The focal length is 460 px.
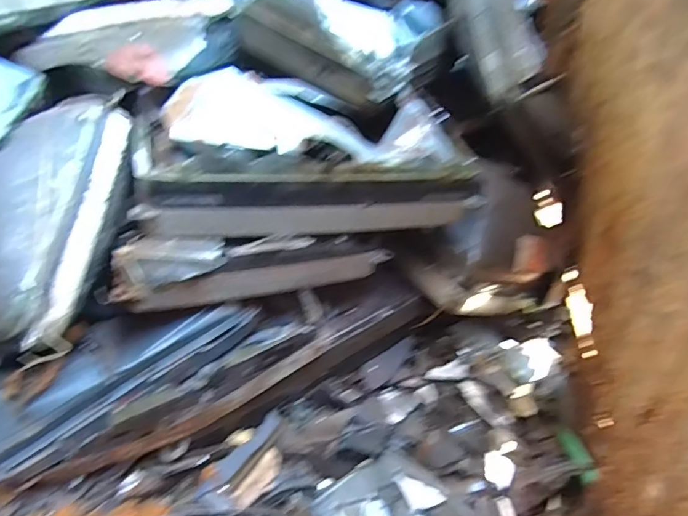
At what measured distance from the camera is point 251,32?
0.76 m

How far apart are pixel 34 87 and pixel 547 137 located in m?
0.78

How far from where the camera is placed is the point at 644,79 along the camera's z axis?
2.320 ft

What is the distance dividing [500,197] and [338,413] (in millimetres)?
418

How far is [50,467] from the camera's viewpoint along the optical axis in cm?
55.5

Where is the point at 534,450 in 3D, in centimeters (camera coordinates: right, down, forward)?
(27.8, 28.5, 67.4)

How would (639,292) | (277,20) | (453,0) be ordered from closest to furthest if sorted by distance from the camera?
(639,292)
(277,20)
(453,0)

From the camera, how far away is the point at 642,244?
24.13 inches

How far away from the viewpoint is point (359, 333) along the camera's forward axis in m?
0.72

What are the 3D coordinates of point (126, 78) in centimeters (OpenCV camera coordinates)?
(-29.8, -24.1, 63.6)

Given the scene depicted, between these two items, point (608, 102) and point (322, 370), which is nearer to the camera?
point (322, 370)

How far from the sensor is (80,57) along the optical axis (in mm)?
637

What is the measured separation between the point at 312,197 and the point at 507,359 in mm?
441

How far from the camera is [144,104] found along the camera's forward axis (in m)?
0.65

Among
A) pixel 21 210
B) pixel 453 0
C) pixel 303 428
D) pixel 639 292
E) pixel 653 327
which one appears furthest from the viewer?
pixel 453 0

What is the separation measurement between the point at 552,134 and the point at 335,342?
1.750ft

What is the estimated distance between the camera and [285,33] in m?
0.76

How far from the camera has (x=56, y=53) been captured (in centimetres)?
62.2

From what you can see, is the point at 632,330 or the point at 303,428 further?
the point at 303,428

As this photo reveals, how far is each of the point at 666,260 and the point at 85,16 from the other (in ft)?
2.62

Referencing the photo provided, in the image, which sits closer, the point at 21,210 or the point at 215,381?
the point at 21,210

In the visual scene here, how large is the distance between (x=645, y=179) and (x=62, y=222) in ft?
2.37

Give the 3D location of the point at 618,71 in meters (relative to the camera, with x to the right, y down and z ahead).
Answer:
(0.443, -0.298, 0.805)
